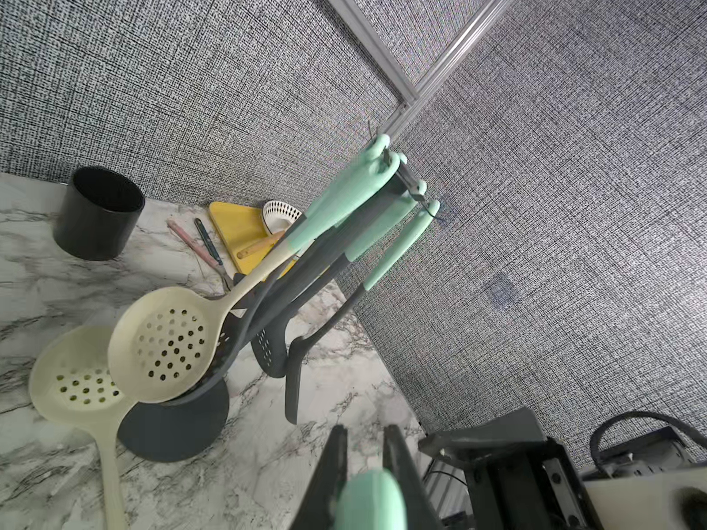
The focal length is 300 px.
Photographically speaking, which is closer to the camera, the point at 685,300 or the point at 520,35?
the point at 685,300

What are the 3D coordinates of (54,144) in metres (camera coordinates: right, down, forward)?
(-0.440, -0.166, 0.451)

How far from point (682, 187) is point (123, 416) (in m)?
0.944

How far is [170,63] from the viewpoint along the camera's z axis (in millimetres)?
462

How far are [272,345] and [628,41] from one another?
0.843m

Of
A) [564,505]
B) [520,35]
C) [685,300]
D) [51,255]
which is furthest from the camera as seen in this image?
[520,35]

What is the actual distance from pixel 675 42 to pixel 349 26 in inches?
23.86

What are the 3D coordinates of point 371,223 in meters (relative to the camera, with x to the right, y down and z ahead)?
(0.018, -0.035, 0.267)

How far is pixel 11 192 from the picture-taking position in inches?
16.16

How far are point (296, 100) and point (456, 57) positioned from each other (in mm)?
416

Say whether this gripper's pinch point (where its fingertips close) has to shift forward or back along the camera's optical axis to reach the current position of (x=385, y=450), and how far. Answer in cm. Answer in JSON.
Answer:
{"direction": "back", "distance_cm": 2.2}

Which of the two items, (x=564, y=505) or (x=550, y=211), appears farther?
(x=550, y=211)

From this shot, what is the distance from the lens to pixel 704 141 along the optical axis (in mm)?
524

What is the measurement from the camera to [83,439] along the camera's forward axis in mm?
311

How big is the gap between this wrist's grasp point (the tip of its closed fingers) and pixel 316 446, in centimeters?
46.7

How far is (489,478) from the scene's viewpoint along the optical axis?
0.607 feet

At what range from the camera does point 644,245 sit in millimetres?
565

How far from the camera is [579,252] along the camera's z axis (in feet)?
2.026

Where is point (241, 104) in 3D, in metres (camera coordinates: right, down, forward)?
(-0.209, -0.282, 0.567)

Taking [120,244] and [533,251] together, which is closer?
[120,244]

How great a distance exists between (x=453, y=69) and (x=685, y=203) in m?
0.547

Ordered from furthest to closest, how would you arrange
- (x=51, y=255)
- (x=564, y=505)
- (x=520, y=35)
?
(x=520, y=35) > (x=51, y=255) > (x=564, y=505)

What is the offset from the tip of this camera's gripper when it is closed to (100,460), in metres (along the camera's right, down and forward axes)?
(-0.265, 0.138, 0.216)

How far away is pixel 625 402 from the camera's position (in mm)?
580

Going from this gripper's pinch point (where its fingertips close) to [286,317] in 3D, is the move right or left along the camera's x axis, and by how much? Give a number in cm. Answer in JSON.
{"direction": "left", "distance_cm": 7.8}

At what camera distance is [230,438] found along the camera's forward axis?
409 mm
